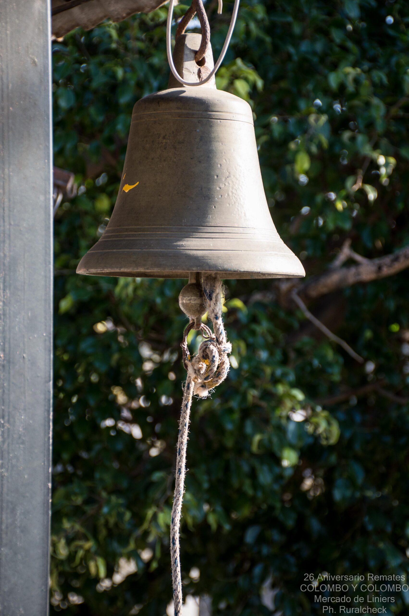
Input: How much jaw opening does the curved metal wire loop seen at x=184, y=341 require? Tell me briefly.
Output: Somewhere near 2.1 centimeters.
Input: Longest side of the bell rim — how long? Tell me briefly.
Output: Somewhere around 19.1 centimeters.
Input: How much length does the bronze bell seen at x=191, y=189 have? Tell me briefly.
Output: around 21.6 centimeters
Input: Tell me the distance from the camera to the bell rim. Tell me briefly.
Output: Approximately 75.7 centimeters.
